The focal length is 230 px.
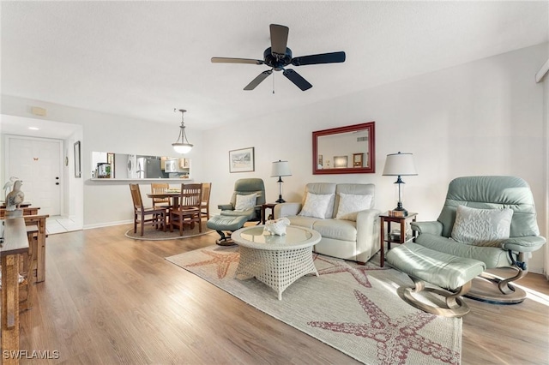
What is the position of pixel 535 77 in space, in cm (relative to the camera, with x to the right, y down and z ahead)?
(285, -115, 254)

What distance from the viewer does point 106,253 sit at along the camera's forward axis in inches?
131

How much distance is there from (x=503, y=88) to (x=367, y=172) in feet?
5.98

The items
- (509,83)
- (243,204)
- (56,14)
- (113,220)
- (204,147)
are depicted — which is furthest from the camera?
(204,147)

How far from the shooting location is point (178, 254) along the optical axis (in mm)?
3312

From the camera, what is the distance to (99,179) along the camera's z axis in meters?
5.07

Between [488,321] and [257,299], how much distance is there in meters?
1.76

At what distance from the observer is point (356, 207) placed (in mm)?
3279

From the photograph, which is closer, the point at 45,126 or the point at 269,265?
the point at 269,265

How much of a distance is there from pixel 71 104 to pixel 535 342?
6822 mm

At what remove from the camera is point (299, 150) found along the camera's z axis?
15.2 ft

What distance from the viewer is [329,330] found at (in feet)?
5.33

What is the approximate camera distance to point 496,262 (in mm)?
1916

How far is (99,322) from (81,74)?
10.6 feet

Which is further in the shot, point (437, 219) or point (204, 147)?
point (204, 147)

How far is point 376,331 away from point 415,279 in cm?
68

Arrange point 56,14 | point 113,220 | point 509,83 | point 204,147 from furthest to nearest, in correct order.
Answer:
point 204,147 → point 113,220 → point 509,83 → point 56,14

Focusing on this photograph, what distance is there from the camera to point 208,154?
6.78 m

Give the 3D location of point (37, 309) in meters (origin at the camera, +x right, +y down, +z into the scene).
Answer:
(-1.93, 1.04, 1.89)

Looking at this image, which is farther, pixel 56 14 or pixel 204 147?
pixel 204 147

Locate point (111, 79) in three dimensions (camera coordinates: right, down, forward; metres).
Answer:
(-2.36, -1.49, 3.36)

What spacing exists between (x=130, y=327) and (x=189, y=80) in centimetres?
307

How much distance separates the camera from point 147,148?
5828 millimetres
